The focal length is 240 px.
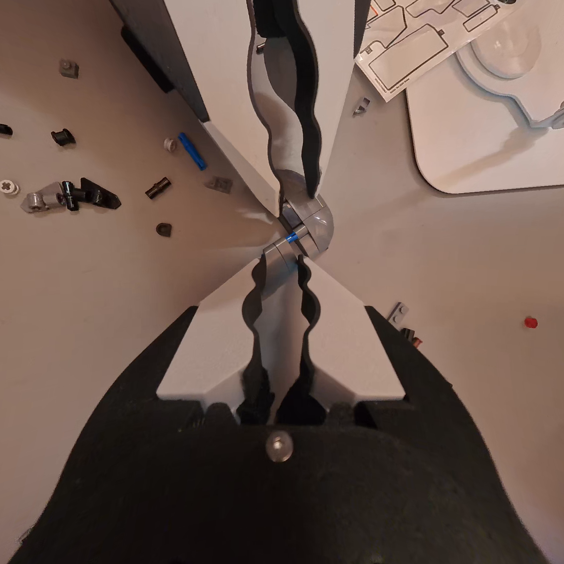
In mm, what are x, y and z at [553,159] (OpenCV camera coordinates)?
(222, -101, 194)

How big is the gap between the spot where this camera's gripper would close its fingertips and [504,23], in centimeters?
25.0

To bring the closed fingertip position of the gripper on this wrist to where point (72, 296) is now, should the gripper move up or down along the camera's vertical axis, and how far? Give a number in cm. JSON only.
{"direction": "down", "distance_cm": 2.3}

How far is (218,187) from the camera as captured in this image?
15.1cm

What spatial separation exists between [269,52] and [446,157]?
14.4cm

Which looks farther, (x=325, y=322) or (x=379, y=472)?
(x=325, y=322)

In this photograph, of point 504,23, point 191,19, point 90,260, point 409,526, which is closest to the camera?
point 409,526

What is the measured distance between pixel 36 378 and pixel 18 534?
0.084 m

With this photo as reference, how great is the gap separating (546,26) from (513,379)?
11.43 inches

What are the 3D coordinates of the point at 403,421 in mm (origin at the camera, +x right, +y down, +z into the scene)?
(30, 34, 58)

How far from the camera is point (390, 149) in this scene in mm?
176

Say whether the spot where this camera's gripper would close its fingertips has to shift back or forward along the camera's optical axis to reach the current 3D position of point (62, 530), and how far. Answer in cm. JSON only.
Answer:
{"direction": "back", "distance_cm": 11.1}

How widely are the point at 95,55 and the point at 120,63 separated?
1.5 centimetres

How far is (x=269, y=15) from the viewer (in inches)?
4.05

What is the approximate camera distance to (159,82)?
5.97 inches

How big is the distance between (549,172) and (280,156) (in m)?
0.221

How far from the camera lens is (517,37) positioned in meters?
0.182

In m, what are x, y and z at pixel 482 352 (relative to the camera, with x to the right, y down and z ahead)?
(0.153, 0.054, 0.181)

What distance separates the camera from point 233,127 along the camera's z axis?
9.7 centimetres

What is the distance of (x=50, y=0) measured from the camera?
5.65 inches

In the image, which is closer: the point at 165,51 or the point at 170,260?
the point at 165,51

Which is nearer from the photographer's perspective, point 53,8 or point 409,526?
point 409,526

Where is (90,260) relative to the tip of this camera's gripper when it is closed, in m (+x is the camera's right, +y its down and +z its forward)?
(-0.115, 0.002, -0.010)

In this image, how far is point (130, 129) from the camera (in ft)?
0.487

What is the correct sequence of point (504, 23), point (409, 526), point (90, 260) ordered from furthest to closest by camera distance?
point (504, 23) > point (90, 260) > point (409, 526)

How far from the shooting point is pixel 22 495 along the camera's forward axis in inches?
5.17

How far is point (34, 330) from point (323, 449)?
0.571ft
